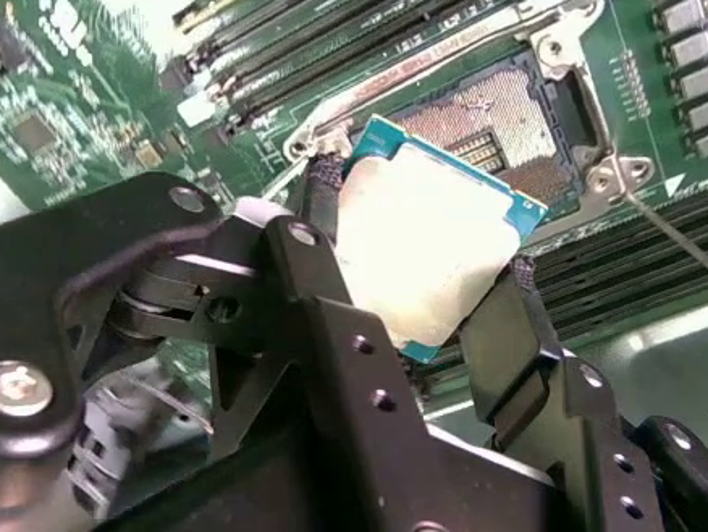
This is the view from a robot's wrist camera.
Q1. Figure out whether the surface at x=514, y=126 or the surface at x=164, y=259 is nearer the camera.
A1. The surface at x=164, y=259.

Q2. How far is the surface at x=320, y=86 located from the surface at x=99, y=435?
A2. 19.9 cm.

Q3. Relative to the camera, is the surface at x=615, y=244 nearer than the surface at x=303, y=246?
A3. No.

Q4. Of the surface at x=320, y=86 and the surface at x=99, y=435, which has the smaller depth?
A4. The surface at x=320, y=86.

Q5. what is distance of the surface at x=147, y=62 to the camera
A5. 19.4 cm.

